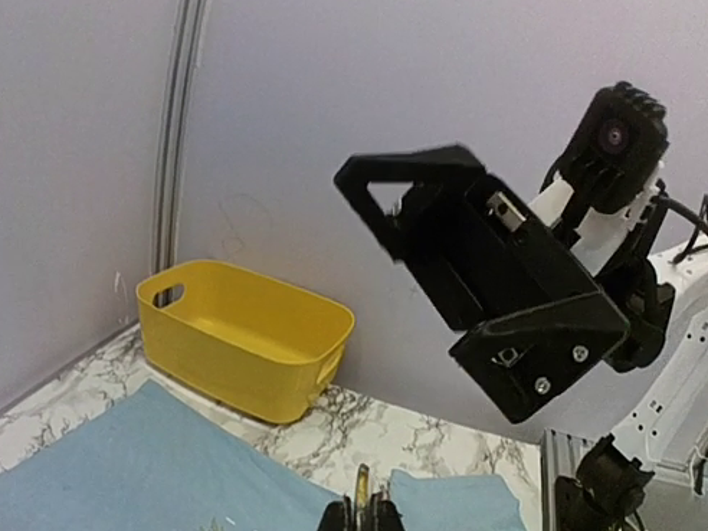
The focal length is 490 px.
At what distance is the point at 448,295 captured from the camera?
0.764ft

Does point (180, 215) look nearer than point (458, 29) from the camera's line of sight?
No

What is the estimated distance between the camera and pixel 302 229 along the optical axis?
0.762 metres

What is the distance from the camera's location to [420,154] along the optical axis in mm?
204

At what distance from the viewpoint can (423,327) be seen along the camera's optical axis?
2.449 ft

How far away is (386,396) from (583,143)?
668 mm

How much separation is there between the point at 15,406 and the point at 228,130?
531 millimetres

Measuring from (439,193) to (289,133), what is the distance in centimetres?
54.2

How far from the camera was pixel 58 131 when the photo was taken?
0.539 m

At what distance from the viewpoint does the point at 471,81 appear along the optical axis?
24.21 inches

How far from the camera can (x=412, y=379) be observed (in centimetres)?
78.0

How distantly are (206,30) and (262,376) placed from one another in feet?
1.809

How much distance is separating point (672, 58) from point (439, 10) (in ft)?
1.078

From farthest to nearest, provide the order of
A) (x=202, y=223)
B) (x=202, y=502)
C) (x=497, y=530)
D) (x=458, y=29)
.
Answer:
(x=202, y=223), (x=458, y=29), (x=497, y=530), (x=202, y=502)

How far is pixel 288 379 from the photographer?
0.606m

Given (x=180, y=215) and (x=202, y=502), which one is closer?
(x=202, y=502)

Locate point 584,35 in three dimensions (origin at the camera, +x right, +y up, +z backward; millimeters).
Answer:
(306, 307, -546)

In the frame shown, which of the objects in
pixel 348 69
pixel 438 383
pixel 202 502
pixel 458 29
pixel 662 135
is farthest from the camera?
pixel 438 383

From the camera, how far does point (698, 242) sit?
1.254ft

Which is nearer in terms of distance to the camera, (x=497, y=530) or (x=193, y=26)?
(x=497, y=530)

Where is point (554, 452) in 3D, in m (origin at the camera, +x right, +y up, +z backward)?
(0.317, -0.295, -0.685)

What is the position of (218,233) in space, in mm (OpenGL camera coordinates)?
(-235, 55, -815)

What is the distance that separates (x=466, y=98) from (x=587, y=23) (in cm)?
20.1
